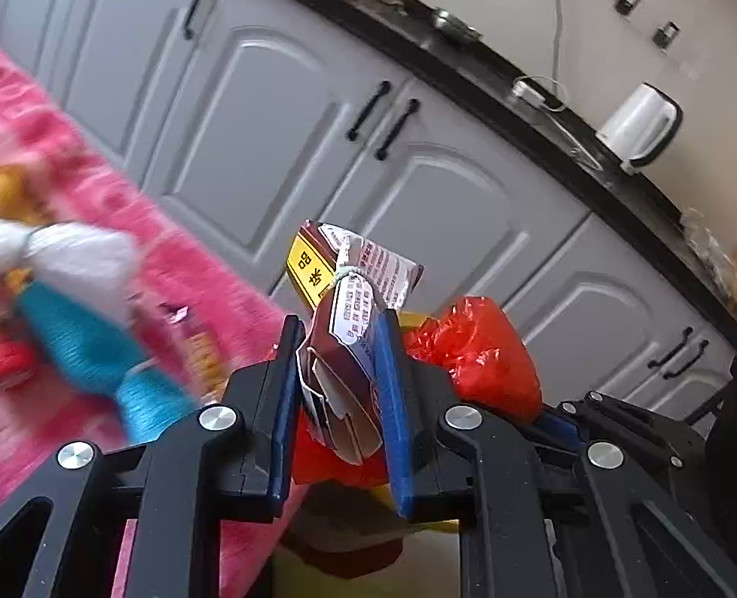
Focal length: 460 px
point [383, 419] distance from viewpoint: 9 centimetres
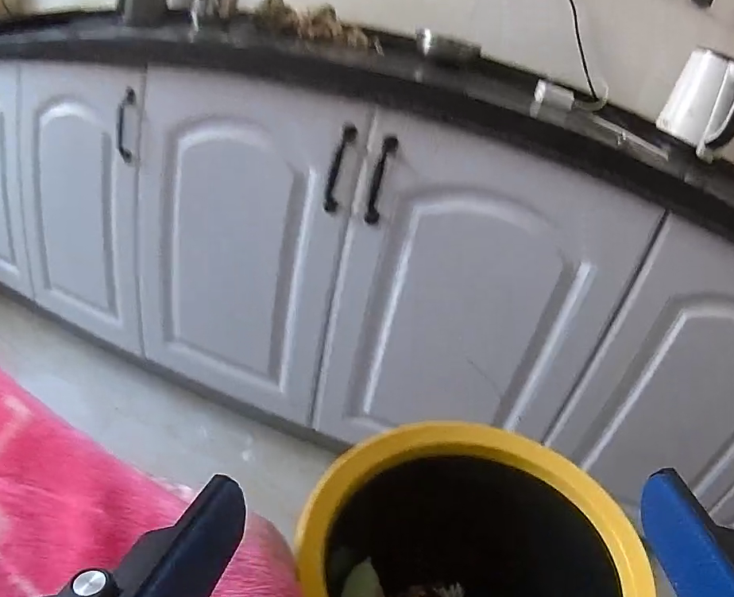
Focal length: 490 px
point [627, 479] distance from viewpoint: 73 centimetres
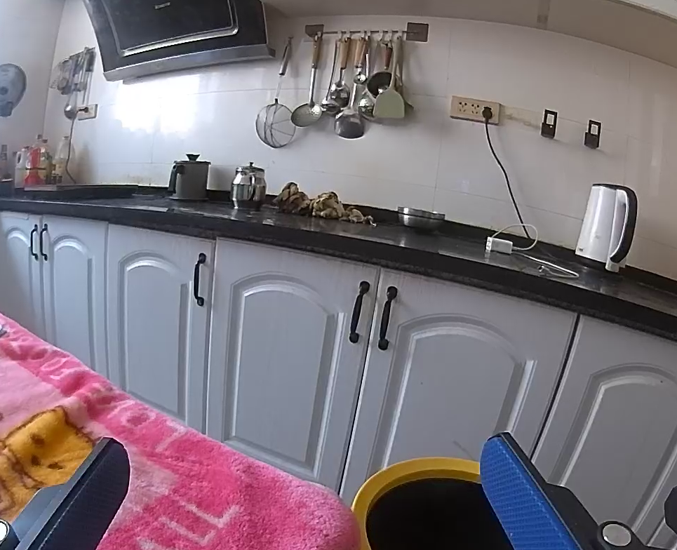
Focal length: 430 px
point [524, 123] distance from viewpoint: 119 centimetres
